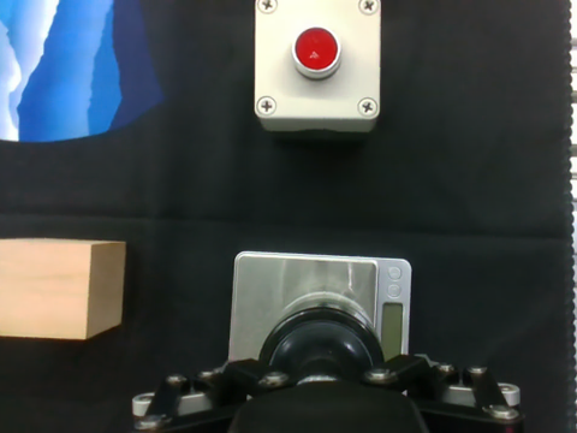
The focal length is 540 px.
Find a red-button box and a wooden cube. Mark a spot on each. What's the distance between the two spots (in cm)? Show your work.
Red-button box: pixel (316, 65), depth: about 30.9 cm
Wooden cube: pixel (57, 288), depth: about 33.9 cm
Difference across the image: about 20.8 cm
Depth difference = 33.9 - 30.9 = 3.0 cm
Distance = sqrt(difference across the image^2 + depth difference^2) = sqrt(20.8^2 + 3.0^2) = 21.0 cm
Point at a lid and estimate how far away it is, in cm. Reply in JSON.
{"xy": [322, 347], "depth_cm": 22.6}
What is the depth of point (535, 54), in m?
0.408
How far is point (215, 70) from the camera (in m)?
0.404
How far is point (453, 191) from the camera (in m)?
0.404
